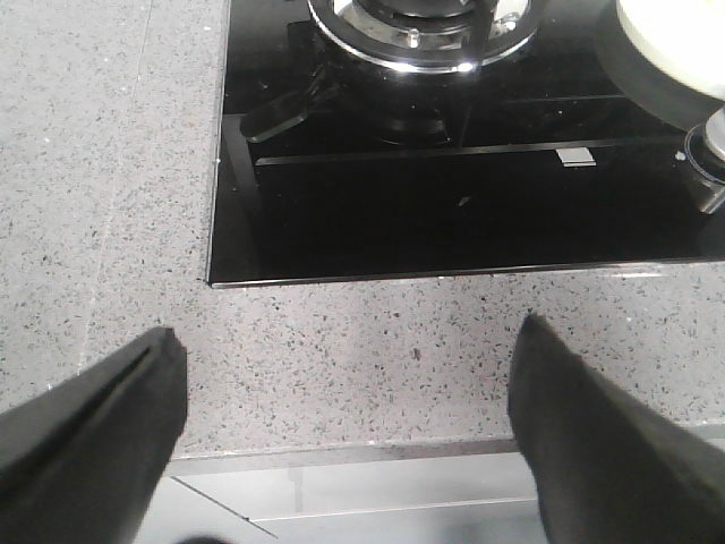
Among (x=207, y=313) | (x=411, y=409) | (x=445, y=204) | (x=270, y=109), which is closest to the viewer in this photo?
(x=411, y=409)

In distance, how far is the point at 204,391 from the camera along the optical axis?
0.885 feet

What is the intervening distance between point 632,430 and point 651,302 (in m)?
0.248

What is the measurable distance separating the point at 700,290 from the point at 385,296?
0.551ft

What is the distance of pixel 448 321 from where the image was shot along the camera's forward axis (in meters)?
0.289

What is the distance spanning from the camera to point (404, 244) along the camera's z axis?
0.311 meters

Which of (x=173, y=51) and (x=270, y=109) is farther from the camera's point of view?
(x=173, y=51)

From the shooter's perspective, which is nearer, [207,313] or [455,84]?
[207,313]

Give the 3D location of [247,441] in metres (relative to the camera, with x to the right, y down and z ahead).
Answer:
(-0.054, 0.090, 0.258)

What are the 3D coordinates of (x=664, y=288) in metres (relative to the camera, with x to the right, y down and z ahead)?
(0.161, 0.022, 0.299)

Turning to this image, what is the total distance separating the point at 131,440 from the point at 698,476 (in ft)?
0.255

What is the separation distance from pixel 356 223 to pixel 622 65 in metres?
0.224

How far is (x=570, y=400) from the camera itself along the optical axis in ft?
0.300

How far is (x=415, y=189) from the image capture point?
331 millimetres

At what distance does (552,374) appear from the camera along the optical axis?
0.320ft

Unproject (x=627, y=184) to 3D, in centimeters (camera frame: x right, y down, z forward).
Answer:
(15.7, -3.7, 33.3)

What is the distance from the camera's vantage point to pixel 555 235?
315 mm

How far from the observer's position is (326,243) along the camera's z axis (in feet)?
1.023

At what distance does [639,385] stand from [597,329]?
0.032 meters

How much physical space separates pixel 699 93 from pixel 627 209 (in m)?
0.115

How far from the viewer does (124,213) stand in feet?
1.062

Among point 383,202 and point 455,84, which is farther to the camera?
point 455,84

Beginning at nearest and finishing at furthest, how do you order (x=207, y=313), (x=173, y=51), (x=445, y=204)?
(x=207, y=313) < (x=445, y=204) < (x=173, y=51)
